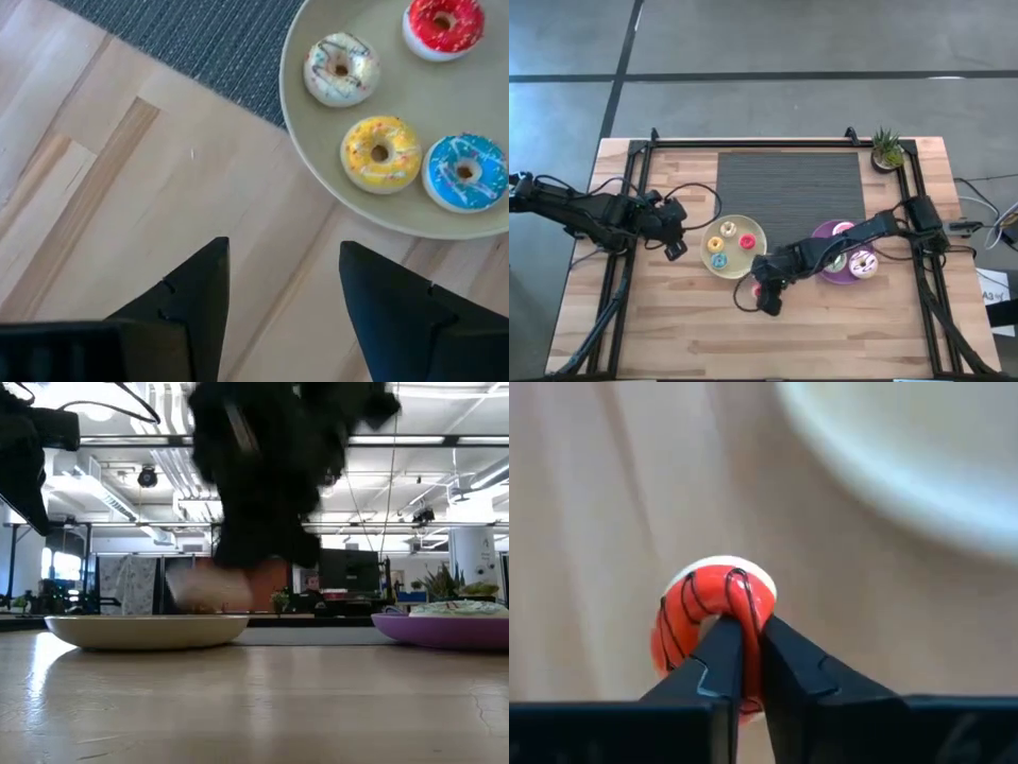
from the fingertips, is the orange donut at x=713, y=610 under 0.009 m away no
